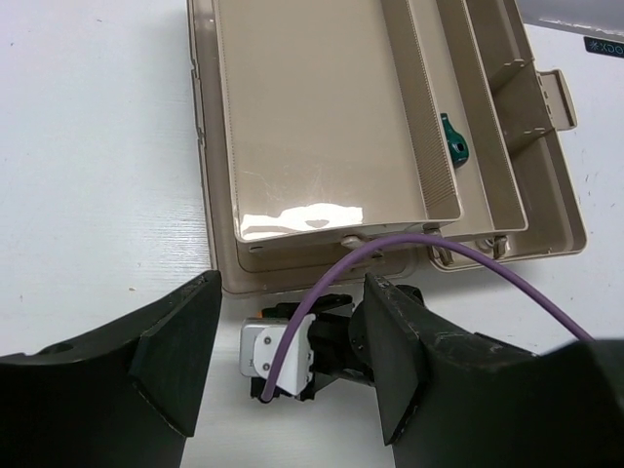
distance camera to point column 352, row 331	10.7 inches.
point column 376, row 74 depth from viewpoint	13.5 inches.
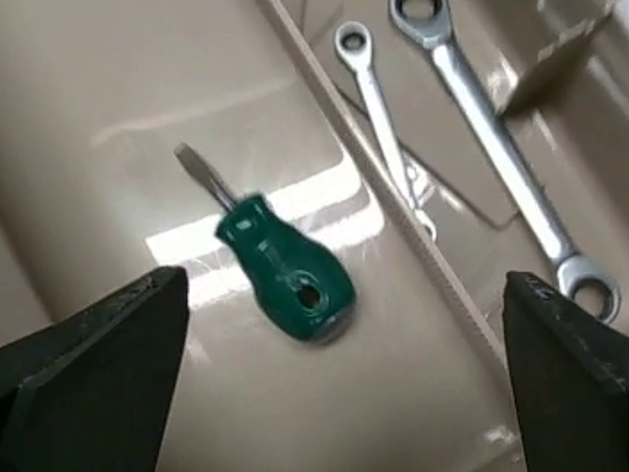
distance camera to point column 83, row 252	11.3 inches.
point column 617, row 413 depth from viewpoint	3.1 inches.
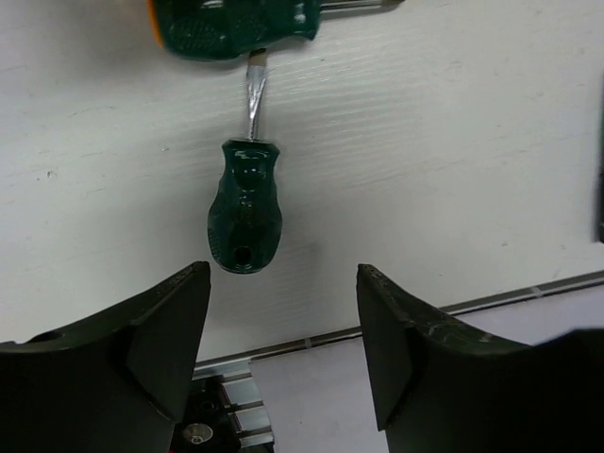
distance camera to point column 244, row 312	8.6 inches.
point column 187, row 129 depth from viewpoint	6.6 inches.
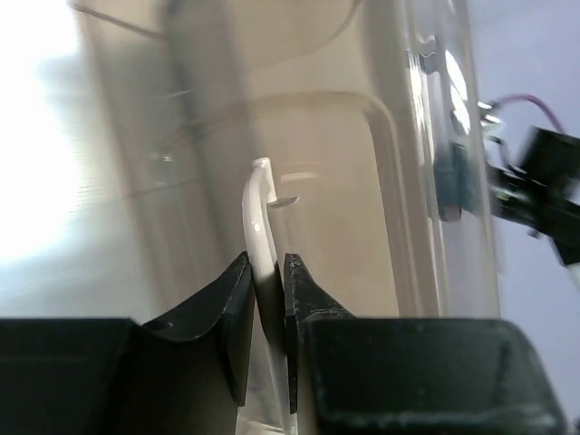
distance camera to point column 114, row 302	14.4 inches.
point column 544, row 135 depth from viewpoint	16.1 inches.
